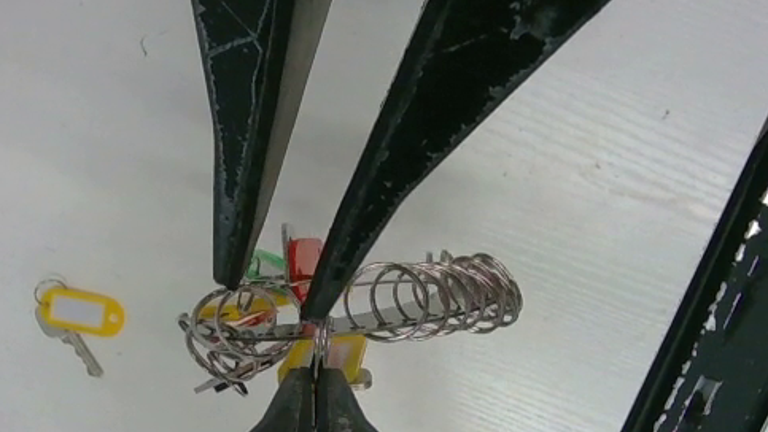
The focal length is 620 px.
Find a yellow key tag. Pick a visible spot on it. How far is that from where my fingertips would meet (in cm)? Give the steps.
Where the fingertips would meet: pixel (314, 377), depth ≈ 14.9 cm
Yellow key tag: pixel (77, 310), depth ≈ 34.6 cm
Forward = object depth − fingertip depth = 34.6 − 14.9 = 19.7 cm
Right of the fingertips ≈ -13.6 cm
Down from the fingertips ≈ -1.2 cm
Total distance = √(forward² + right² + down²) = √(19.7² + (-13.6)² + (-1.2)²) = 24.0 cm
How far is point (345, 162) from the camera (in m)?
0.319
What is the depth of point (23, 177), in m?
0.341
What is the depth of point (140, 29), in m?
0.323
